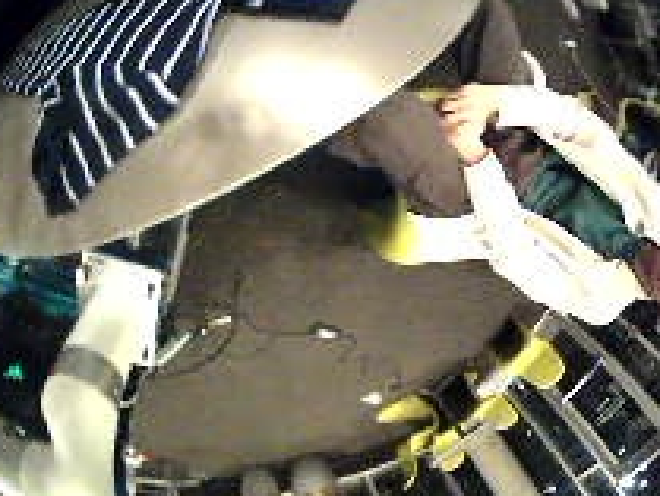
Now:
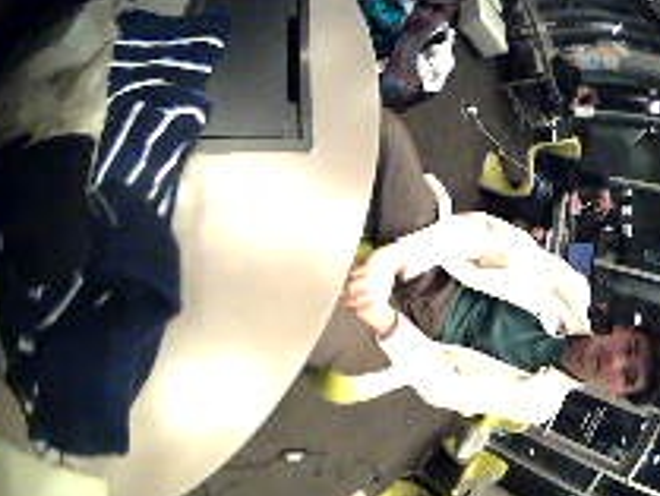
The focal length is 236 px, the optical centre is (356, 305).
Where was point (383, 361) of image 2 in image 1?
[463, 197]
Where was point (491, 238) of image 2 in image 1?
[582, 120]
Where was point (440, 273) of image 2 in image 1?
[529, 140]
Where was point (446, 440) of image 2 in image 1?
[469, 373]
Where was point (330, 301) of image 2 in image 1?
[438, 39]
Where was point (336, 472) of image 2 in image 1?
[360, 365]
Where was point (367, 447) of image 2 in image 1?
[396, 351]
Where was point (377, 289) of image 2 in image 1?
[467, 107]
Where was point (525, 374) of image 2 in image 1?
[600, 259]
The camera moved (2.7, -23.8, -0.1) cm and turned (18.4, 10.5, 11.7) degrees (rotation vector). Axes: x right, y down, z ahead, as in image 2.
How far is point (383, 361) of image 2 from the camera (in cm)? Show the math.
In image 1: (463, 197)
Lens distortion: too large to triangulate
Depth by eye ≈ 55.0 cm
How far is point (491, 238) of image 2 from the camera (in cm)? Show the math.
In image 1: (582, 120)
Lens distortion: too large to triangulate
Depth by eye ≈ 52.6 cm
